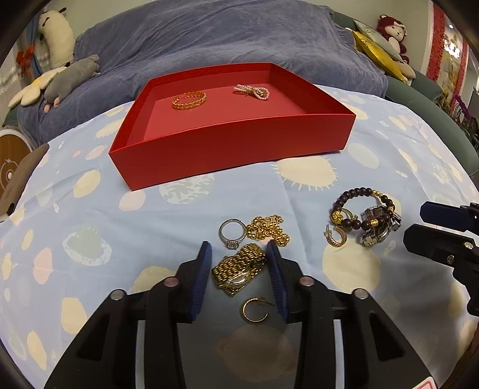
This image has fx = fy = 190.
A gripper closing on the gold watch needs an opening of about 0.02 metres.
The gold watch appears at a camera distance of 0.11 metres.
